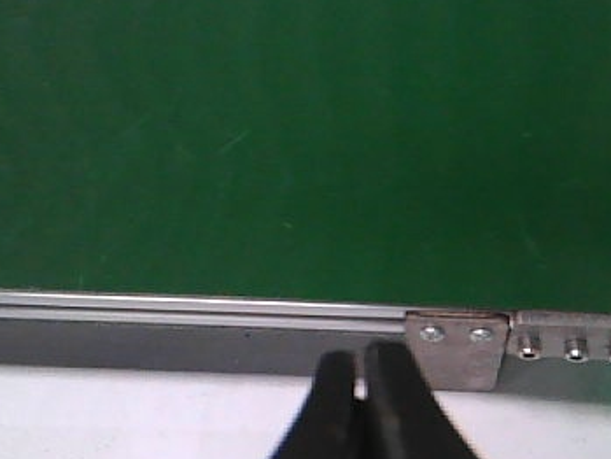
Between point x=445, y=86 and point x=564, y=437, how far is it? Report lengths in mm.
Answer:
around 137 mm
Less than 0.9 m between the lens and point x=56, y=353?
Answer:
yes
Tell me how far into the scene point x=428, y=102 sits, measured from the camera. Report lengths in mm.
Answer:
around 311 mm
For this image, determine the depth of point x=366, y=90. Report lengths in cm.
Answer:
around 31.5 cm
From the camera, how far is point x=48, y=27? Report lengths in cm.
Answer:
around 34.0 cm
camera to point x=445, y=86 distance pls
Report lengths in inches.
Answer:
around 12.3 in
